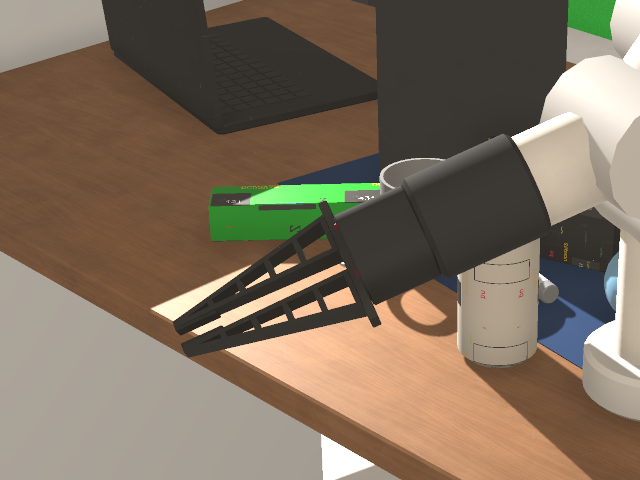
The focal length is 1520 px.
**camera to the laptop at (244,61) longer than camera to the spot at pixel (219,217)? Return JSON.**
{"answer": true}

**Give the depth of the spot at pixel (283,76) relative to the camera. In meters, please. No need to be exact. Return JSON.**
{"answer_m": 1.8}

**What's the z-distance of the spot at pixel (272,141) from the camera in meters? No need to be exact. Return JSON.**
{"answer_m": 1.6}

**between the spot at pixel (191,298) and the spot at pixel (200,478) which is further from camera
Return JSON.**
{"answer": "spot at pixel (200,478)"}

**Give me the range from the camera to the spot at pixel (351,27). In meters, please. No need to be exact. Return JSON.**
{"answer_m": 2.0}

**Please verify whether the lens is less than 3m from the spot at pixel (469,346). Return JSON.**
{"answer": true}

